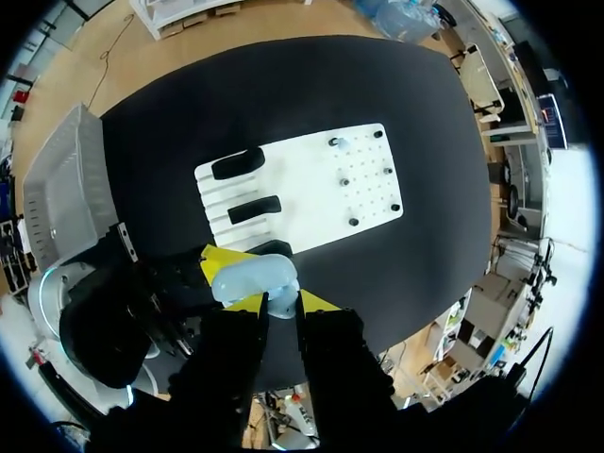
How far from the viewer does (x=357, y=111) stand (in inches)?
10.65

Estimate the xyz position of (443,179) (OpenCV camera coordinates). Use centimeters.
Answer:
(31.0, -8.2, 31.0)

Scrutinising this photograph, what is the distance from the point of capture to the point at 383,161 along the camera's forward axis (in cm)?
28.2

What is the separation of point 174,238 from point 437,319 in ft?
6.11

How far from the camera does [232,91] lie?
243 mm

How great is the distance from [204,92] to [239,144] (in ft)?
0.36

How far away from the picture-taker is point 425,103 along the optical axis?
0.923 feet

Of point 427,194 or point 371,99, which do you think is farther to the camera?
point 427,194

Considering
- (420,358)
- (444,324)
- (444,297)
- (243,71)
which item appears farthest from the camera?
(420,358)

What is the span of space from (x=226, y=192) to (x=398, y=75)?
0.38 m

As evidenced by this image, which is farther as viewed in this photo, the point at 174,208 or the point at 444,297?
the point at 444,297

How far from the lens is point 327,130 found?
27.0 cm

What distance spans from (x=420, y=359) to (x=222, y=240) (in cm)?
239.0

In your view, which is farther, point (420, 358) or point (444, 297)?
point (420, 358)

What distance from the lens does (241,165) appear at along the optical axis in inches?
9.18

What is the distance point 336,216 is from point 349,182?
0.176 feet

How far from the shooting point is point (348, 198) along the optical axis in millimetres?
282

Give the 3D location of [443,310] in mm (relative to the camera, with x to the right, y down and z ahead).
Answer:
(409, 243, 374)

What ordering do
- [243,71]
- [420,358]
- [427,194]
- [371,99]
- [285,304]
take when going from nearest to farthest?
[285,304] → [243,71] → [371,99] → [427,194] → [420,358]

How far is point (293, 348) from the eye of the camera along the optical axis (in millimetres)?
319

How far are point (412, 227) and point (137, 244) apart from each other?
47.8cm

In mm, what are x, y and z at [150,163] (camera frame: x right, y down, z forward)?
(-213, -87, 243)

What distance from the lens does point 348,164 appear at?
0.28 metres
